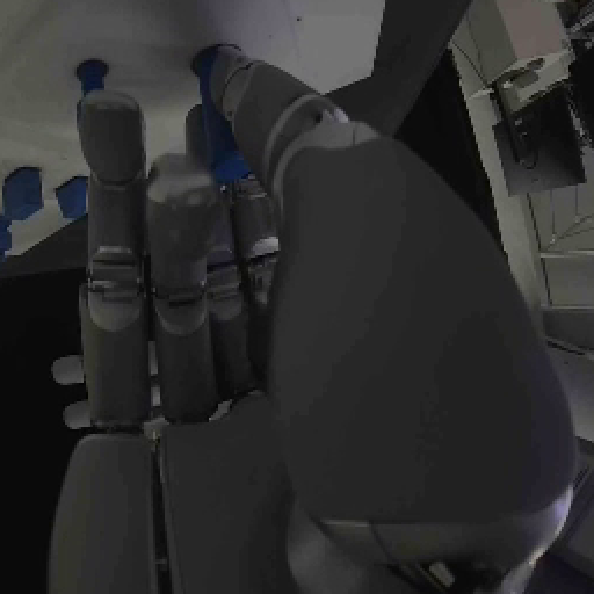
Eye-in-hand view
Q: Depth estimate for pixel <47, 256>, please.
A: It's about 31.1 centimetres away.
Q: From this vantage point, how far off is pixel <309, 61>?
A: Pixel <309, 61> sits about 15.0 centimetres away.
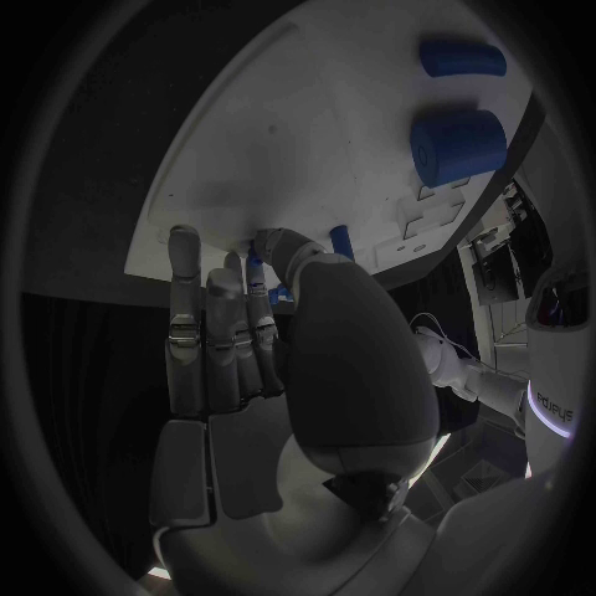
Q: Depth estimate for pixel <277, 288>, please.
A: It's about 28.0 centimetres away.
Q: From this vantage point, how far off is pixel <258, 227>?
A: Pixel <258, 227> sits about 11.2 centimetres away.
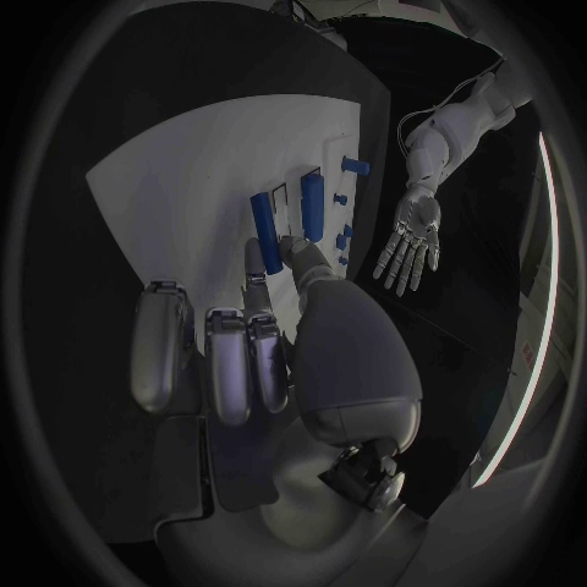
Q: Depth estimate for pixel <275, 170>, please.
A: It's about 14.0 centimetres away.
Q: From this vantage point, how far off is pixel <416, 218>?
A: Pixel <416, 218> sits about 26.9 centimetres away.
